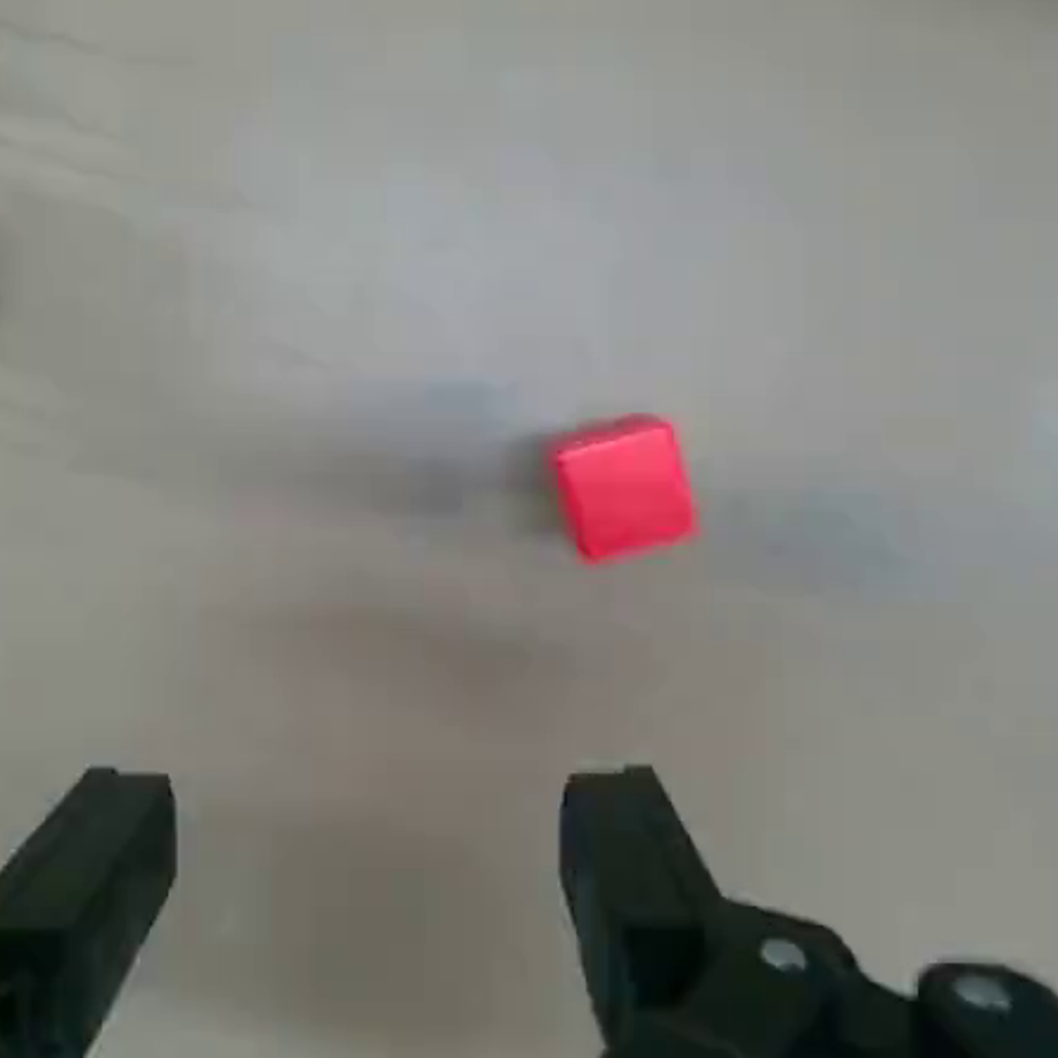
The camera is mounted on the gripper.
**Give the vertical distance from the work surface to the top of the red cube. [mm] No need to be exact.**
Around 102 millimetres

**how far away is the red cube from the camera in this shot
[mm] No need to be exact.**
Around 375 millimetres

